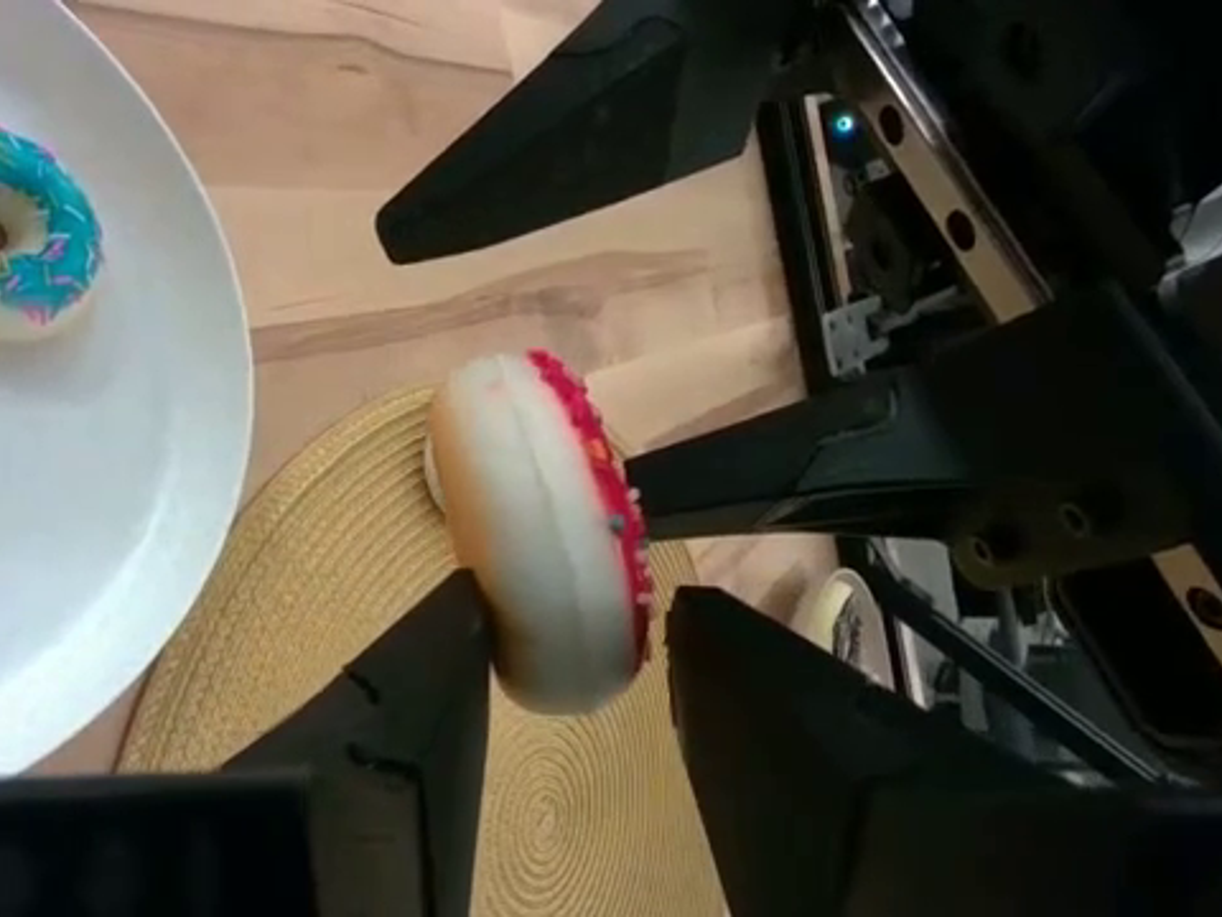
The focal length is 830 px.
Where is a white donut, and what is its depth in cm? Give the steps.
Location: (525, 475)
Endpoints: (486, 359), (605, 698)
Size in pixels = sqrt((605 - 486)^2 + (698 - 359)^2) = 359 px
Real size: about 4.4 cm
Depth = focal length * real size / size in pixels = 830 * 4.4 / 359 = 10.2 cm
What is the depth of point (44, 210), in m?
0.191
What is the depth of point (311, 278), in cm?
27.6
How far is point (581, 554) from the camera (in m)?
0.094
